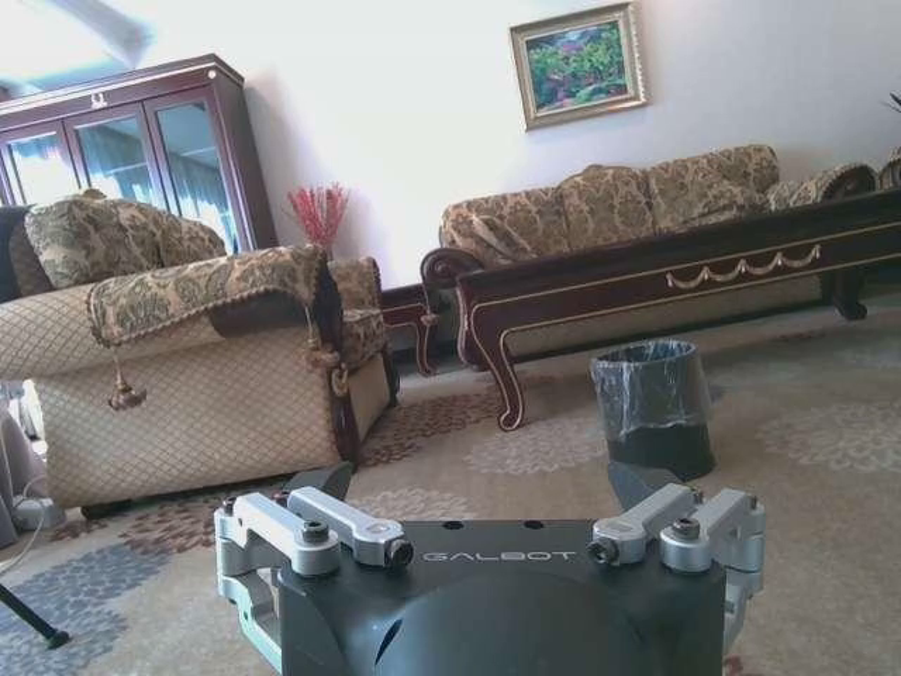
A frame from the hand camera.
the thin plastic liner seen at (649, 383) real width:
21 cm
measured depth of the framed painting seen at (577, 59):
353 cm
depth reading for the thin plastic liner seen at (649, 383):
111 cm
